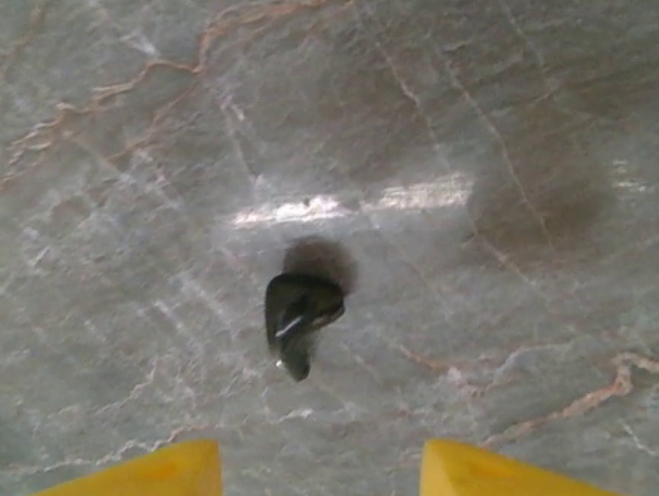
- dist the black earbud at pixel (302,316) to pixel (57,402)? Use metres. Just the number.
= 0.110
- Is the black earbud at pixel (302,316) or is pixel (229,12) the farther one from the camera?
= black earbud at pixel (302,316)
- which is nearer, pixel (601,472) or pixel (478,255)
= pixel (478,255)
- What's the distance between pixel (295,349) and the table at pixel (18,118)? Use metres. Just the number.
= 0.076
- Is pixel (295,349) nearer the camera than pixel (57,402), or is it the reverse?
= pixel (295,349)
- Say the depth of the table at pixel (18,118). Use metres. Just the number.
= 0.120
- Are the camera and pixel (564,432) separated by more than 0.07 meters? (yes/no)
= yes
